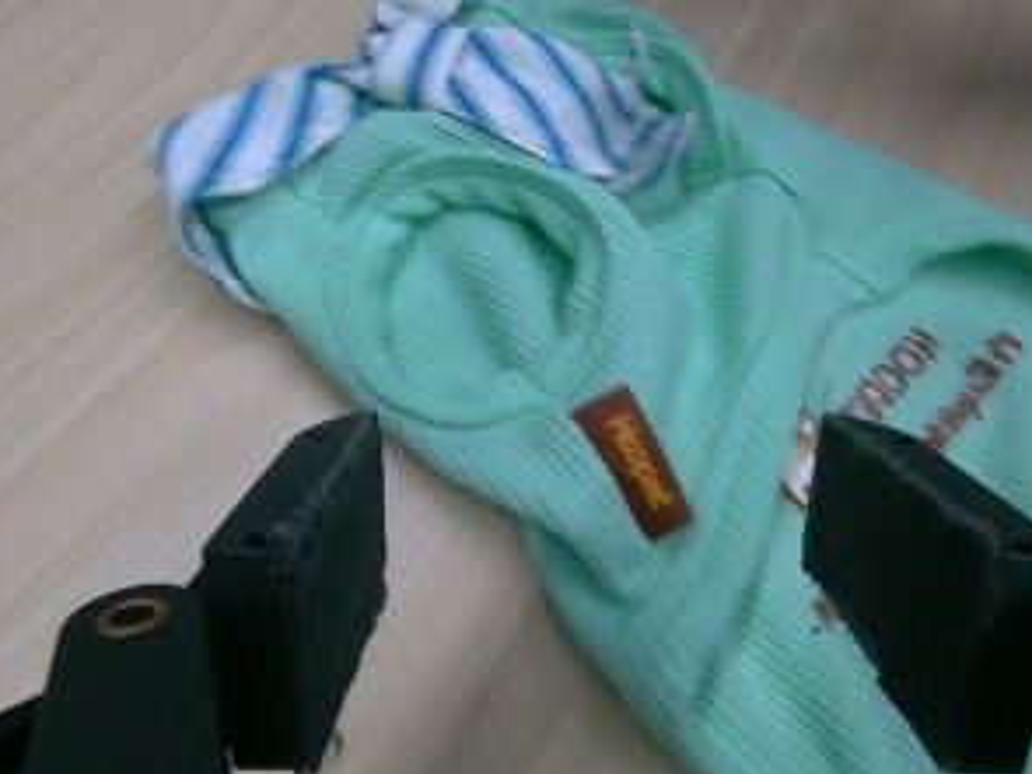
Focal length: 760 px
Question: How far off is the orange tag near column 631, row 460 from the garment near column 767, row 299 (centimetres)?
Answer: 5.7 centimetres

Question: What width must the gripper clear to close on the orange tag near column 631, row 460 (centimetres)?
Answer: 1.1 centimetres

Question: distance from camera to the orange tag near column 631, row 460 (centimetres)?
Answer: 15.0 centimetres

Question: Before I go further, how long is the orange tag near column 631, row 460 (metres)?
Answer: 0.030 metres

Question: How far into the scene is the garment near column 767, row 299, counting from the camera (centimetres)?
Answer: 17.6 centimetres

